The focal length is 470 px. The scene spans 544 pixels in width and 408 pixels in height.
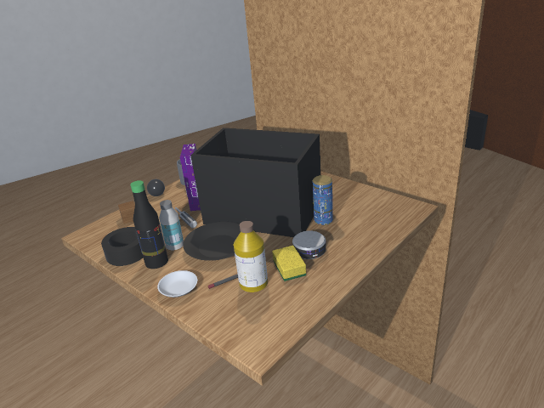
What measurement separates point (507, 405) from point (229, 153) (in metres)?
1.38

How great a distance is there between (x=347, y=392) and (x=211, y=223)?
0.97 m

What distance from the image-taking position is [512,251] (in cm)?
250.6

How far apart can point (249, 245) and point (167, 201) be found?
12.25 inches

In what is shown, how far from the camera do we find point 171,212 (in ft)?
4.00

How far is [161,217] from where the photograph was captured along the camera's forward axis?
122.1 centimetres

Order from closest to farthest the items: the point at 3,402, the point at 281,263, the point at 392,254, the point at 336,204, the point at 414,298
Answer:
the point at 281,263 < the point at 392,254 < the point at 336,204 < the point at 414,298 < the point at 3,402

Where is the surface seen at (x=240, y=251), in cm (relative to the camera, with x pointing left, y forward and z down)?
(6.8, 103.5, 10.4)

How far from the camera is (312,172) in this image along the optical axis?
1285 millimetres

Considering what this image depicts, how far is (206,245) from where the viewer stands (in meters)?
1.26

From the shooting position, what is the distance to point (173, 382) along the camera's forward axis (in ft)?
6.36

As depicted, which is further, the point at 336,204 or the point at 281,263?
the point at 336,204

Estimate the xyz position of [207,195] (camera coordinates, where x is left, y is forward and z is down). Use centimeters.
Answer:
(17.8, 130.2, -2.5)

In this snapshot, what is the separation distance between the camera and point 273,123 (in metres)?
1.80

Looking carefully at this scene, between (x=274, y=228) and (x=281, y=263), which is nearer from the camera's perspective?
(x=281, y=263)

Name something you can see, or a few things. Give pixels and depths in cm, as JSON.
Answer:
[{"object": "bottle", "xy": [148, 229], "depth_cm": 113.8}, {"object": "can", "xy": [309, 244], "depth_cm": 117.5}, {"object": "plate", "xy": [212, 240], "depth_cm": 127.9}]

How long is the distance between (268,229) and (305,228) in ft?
0.34

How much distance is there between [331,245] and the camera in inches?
48.22
